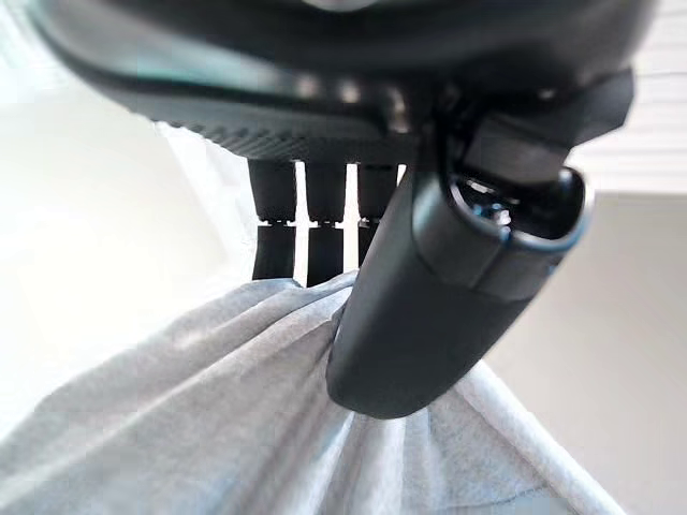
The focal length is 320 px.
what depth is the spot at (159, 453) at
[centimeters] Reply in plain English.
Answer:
The depth of the spot at (159, 453) is 9.5 centimeters.
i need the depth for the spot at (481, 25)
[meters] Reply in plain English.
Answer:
The camera is separated from the spot at (481, 25) by 0.039 meters.
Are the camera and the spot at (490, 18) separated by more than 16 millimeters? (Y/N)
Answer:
Y.
